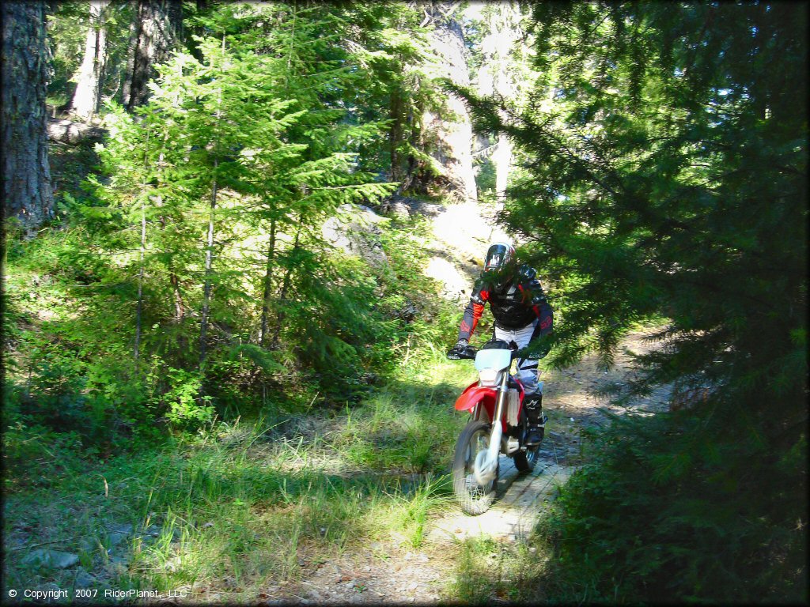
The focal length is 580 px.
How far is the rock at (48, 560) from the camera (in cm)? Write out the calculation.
Edge pixels: (27, 555), (77, 563)
Actual size ≈ 32.8 cm
Size in the image = √((77 - 27)² + (563 - 555)²) = 51 px
Depth = focal length · actual size / size in the image = 580 · 32.8 / 51 = 373.0 cm
